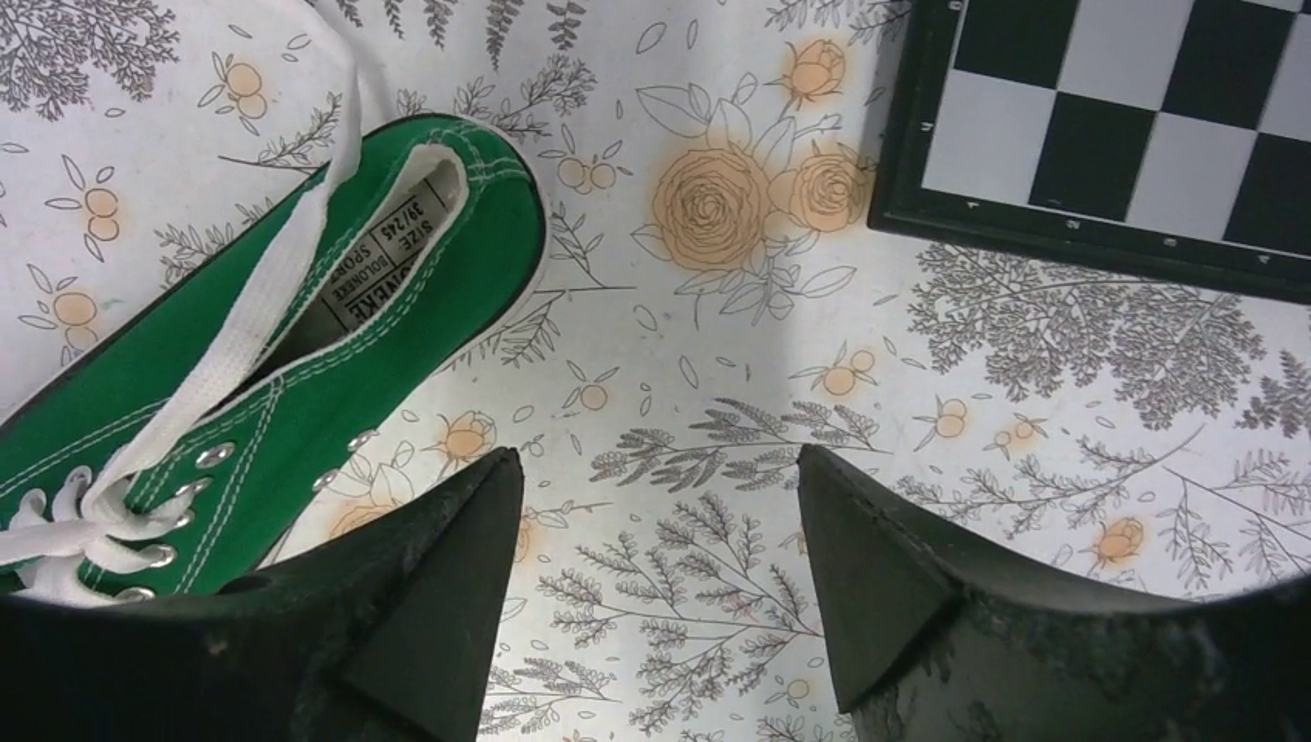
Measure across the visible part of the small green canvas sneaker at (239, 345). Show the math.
Physical span: about 6.9 cm
Opposite edges: (187, 278), (335, 468)
Span in pixels = sqrt((335 - 187)^2 + (468 - 278)^2) = 241 px
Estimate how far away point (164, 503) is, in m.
0.170
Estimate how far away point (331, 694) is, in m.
0.067
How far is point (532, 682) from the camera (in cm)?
26.2
